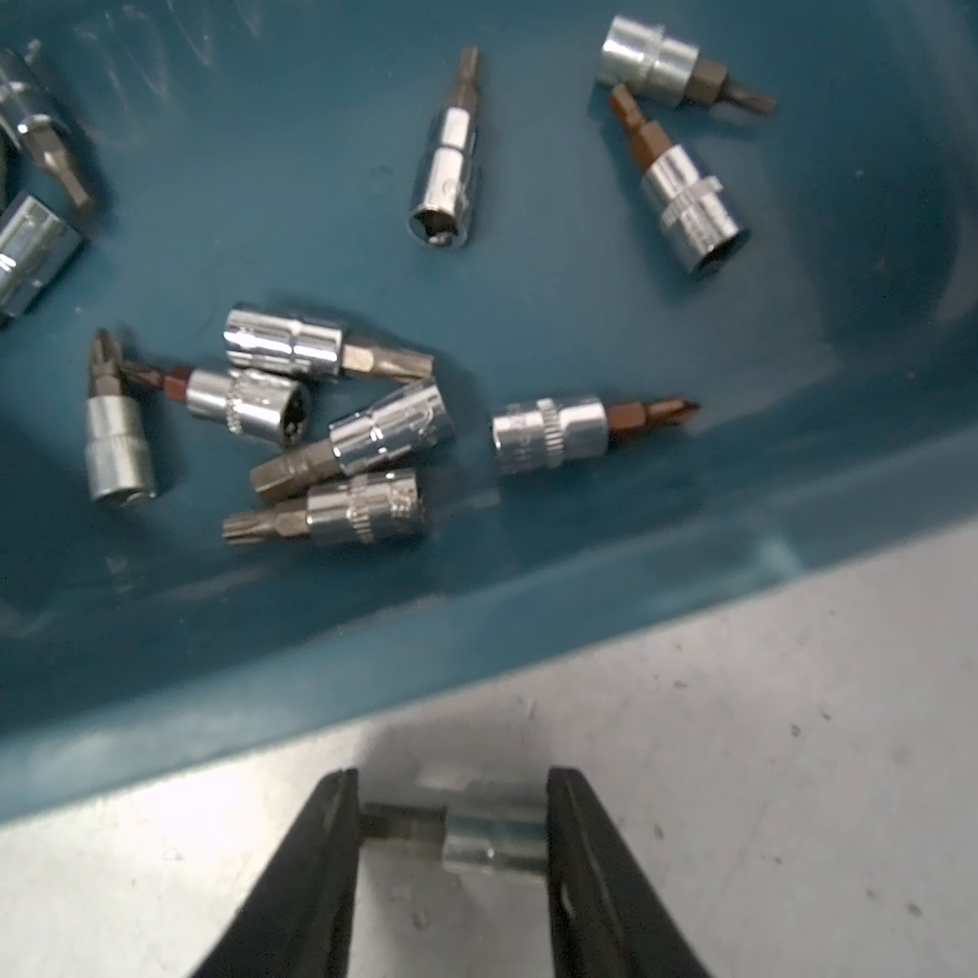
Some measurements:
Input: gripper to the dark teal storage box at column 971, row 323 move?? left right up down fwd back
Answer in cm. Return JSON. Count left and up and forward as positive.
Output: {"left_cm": -9.2, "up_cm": 6.9, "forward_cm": 3.9}
